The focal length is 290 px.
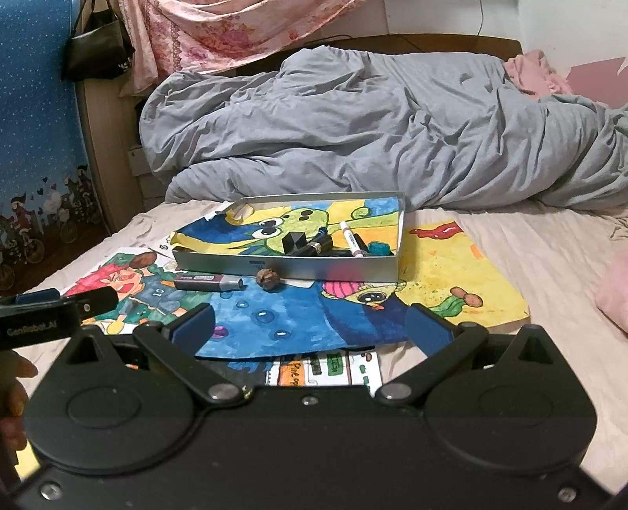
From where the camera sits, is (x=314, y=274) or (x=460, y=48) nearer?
(x=314, y=274)

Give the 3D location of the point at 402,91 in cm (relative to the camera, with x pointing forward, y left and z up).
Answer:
(64.9, -22.8, 37.4)

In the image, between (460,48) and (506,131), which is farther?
(460,48)

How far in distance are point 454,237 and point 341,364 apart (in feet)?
0.895

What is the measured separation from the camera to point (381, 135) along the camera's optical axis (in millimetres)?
582

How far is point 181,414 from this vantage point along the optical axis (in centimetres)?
4.6

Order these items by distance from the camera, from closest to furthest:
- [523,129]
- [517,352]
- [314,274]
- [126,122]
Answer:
1. [517,352]
2. [314,274]
3. [523,129]
4. [126,122]

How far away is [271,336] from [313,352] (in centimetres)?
5.1

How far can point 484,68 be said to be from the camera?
0.682 m

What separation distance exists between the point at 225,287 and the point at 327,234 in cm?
18.5

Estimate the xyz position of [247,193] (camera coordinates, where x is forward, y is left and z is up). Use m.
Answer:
(0.719, 0.164, 0.115)

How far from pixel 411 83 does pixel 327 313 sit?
70.1 centimetres

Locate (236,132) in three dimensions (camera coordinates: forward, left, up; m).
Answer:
(0.729, 0.205, 0.286)

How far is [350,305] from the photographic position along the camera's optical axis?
0.312 metres

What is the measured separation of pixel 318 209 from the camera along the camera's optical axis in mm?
584

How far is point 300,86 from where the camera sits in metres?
0.727

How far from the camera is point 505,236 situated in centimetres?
38.2

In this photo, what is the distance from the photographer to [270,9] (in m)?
0.961

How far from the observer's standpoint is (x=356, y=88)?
0.683 meters

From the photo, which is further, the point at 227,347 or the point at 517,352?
the point at 227,347

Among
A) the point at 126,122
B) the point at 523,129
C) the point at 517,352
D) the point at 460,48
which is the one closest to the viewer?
the point at 517,352

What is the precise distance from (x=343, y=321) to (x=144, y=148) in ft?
3.036

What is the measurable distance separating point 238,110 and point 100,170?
0.829 m
